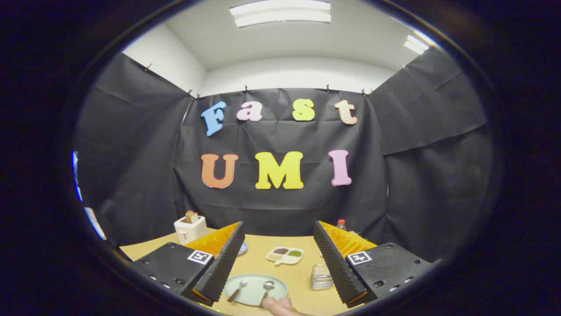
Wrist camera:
1. how far away is point (228, 109) from the camera in this shot
Use centimeters. A rough figure will do.
I'd say 112 centimetres.
2. Can you see the yellow-brown table? True or false?
True
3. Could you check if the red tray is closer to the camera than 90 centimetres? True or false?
This image doesn't seem to have a red tray in it.
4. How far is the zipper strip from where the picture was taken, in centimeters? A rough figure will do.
This photo doesn't show any zipper strip.
5. What distance separates point (243, 257) from point (306, 125), in centimeters? A rough figure will do.
It's about 109 centimetres.
6. Need depth of the white divided dish from the camera. Use centimeters. A rough figure will do.
Looks like 51 centimetres.
7. Distance of the white toaster from the lens, in centimeters? A rough figure will do.
The camera is 44 centimetres from the white toaster.
